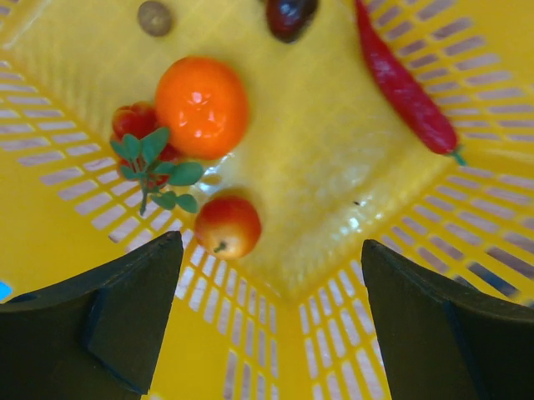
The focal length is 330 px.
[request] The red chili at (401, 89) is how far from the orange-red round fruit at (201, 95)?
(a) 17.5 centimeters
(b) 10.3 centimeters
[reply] a
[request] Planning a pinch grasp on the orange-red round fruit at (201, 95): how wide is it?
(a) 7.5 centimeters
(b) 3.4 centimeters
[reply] a
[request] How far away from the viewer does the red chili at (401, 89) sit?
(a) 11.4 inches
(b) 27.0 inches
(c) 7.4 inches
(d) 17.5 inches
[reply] a
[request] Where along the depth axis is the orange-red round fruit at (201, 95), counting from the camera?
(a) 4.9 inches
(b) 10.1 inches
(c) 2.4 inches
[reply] b
